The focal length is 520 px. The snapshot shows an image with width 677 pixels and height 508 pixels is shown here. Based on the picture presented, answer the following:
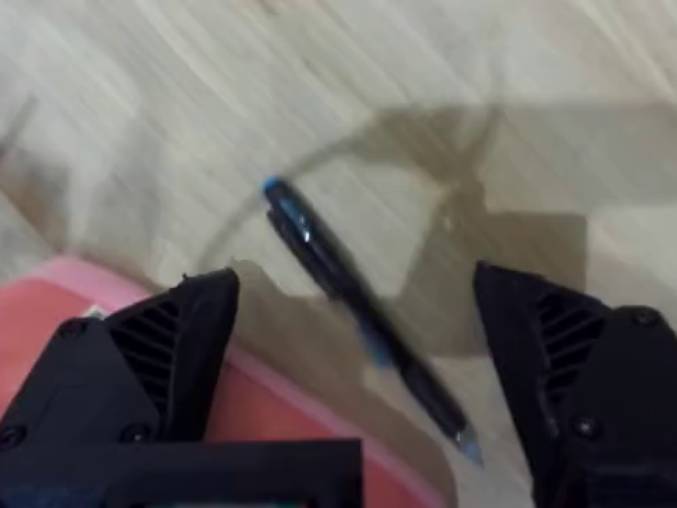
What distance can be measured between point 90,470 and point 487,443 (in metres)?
0.160

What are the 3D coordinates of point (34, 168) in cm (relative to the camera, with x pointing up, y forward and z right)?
(3.9, 23.5, -13.7)

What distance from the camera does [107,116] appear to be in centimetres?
22.4

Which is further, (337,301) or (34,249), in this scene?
(34,249)

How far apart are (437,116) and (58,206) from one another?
0.172 metres

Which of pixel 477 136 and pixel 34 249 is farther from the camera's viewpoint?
pixel 34 249

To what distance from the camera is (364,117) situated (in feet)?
0.665

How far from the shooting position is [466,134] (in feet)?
0.642

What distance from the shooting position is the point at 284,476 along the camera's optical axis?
9.9 cm

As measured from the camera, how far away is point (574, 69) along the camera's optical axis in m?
0.185

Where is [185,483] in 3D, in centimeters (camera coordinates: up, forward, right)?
(-4.4, 10.1, -2.9)

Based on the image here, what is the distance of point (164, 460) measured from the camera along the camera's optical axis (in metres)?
0.105

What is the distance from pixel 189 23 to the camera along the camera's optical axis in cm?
21.0

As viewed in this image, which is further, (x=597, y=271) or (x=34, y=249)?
(x=34, y=249)

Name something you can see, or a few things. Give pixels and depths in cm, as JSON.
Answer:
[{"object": "dark pen", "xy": [318, 261], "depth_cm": 20.9}]

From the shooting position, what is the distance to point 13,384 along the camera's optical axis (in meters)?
0.173

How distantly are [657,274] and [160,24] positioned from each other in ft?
0.720
